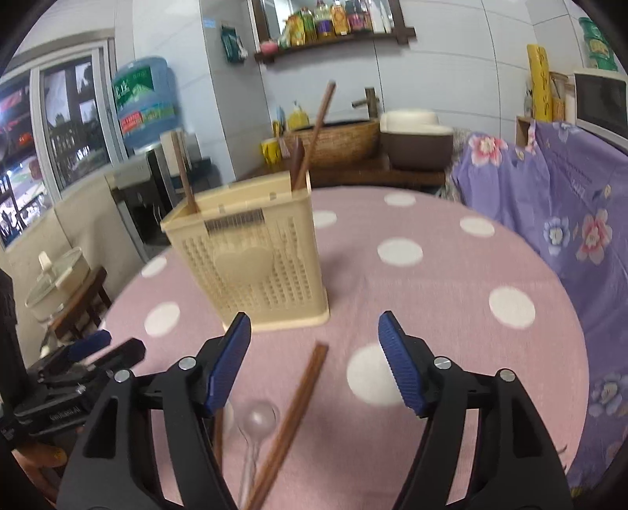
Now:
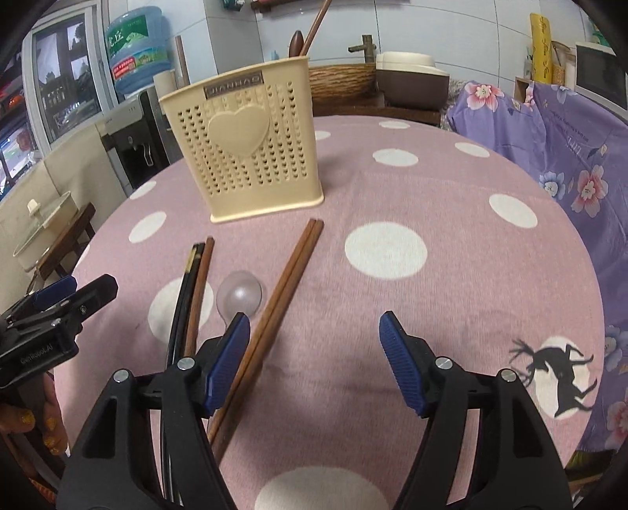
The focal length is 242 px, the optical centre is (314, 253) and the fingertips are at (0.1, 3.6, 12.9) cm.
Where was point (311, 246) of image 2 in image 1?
[317, 372]
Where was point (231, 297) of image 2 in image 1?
[249, 418]
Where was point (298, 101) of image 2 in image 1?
[300, 235]
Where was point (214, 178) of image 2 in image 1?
[223, 297]
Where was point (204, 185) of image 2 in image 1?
[214, 301]
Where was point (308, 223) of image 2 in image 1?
[314, 347]
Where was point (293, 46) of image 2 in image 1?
[292, 171]
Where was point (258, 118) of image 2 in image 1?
[261, 256]
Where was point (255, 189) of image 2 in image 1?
[263, 307]
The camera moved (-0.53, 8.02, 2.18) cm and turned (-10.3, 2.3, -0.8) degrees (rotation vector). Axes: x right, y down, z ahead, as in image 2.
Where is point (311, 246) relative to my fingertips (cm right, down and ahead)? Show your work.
Match in image 1: (317, 372)
Lens distortion: too large to triangulate
Depth ≈ 20.7 cm
Right of the camera = (x - centre x) * depth / focal length = (311 - 314) * 20.7 / 242 = -0.3 cm
Down from the camera = (y - centre y) * depth / focal length = (246 - 253) * 20.7 / 242 = -0.6 cm
Offset = (right, down, depth) - fingertips = (-0.3, -0.6, 20.7) - (0.1, 3.6, 12.9) = (-0.4, -4.2, 7.8) cm
If I closed now, would that point be between the fingertips? no
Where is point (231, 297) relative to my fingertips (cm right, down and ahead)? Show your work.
Match in image 1: (249, 418)
Lens distortion: too large to triangulate
Depth ≈ 16.7 cm
Right of the camera ≈ -6.0 cm
Down from the camera ≈ 3.3 cm
Offset = (right, down, depth) - fingertips = (-6.0, 3.3, 16.7) - (0.1, 3.6, 12.9) = (-6.1, -0.3, 3.8) cm
If I closed now, would that point be between the fingertips? no
